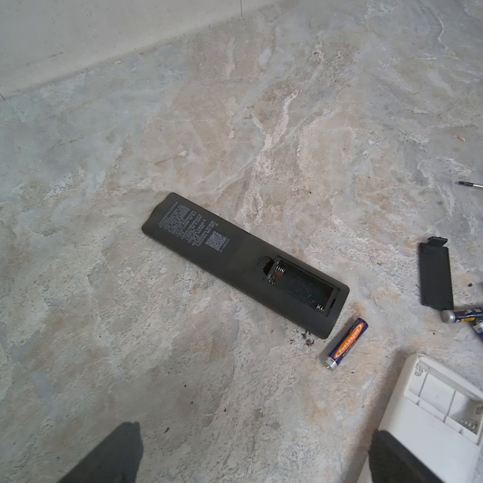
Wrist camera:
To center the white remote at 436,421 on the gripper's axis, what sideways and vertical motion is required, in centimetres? Move the gripper 11.6 centimetres to the right and 7.2 centimetres down.
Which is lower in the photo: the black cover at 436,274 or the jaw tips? The jaw tips are lower in the photo.
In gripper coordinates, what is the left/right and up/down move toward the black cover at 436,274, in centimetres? Aligning the claw with the black cover at 436,274 in the gripper's own frame takes 15.3 centimetres to the right and 2.0 centimetres down.
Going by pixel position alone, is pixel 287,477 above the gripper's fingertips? No.
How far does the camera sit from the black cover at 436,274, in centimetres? The black cover at 436,274 sits about 23.7 centimetres away.
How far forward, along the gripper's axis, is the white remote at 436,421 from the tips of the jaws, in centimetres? The white remote at 436,421 is 5.9 centimetres ahead.
